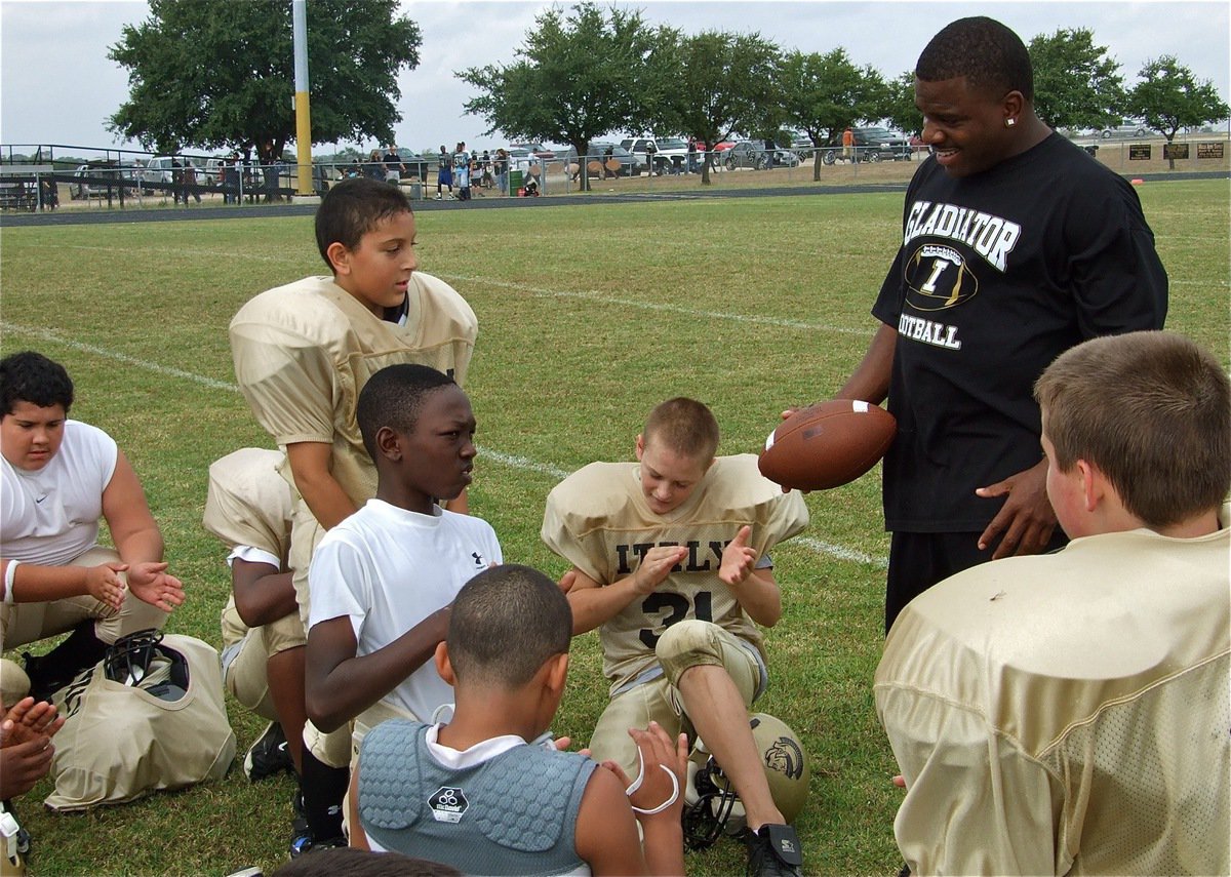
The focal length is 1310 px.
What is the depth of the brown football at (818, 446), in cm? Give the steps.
Opposite edges: (757, 467), (895, 420)
True span across the line of sight ≈ 38.2 cm
Apparent span = √((895 − 757)² + (467 − 420)²) = 146 px
Depth = focal length × true span ÷ apparent span = 1310 × 38.2 ÷ 146 = 342.8 cm
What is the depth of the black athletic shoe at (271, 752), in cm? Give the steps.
Opposite edges: (271, 721), (285, 774)
True span across the line of sight ≈ 15.8 cm
Apparent span = √((285 − 271)² + (774 − 721)²) = 55 px
Depth = focal length × true span ÷ apparent span = 1310 × 15.8 ÷ 55 = 376.3 cm
